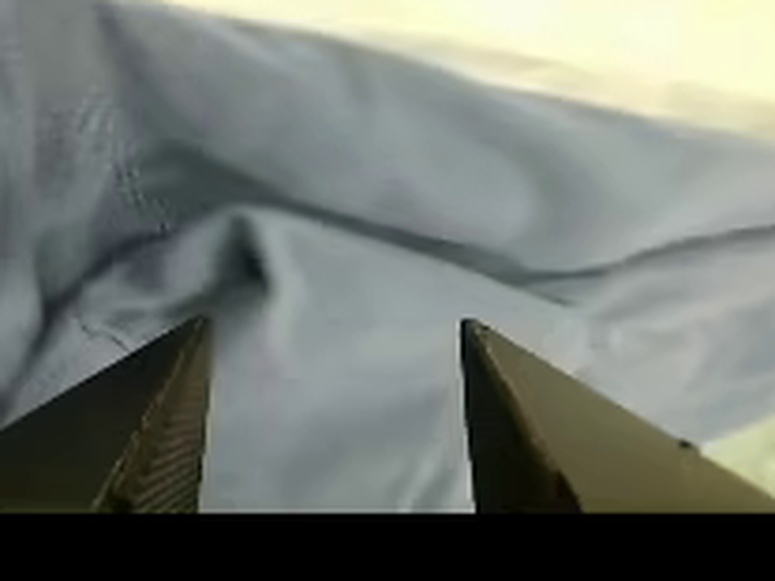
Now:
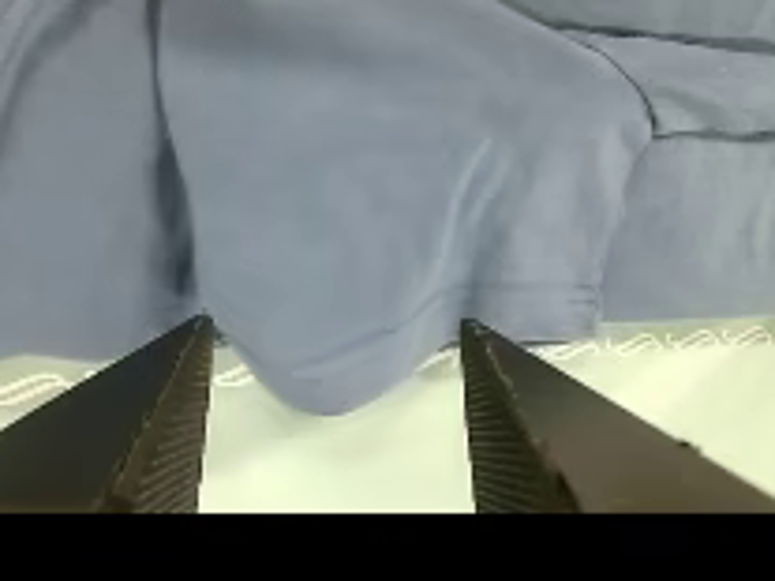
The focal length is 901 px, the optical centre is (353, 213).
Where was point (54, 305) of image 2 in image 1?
out of view
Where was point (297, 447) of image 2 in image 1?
out of view
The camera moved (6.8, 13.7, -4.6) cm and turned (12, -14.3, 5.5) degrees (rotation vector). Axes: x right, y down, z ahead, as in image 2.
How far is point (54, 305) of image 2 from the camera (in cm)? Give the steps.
Same point in image 1: out of view, so can't triangulate
Depth: about 26.5 cm
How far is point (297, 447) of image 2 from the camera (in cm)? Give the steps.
Same point in image 1: out of view, so can't triangulate
Depth: about 31.1 cm
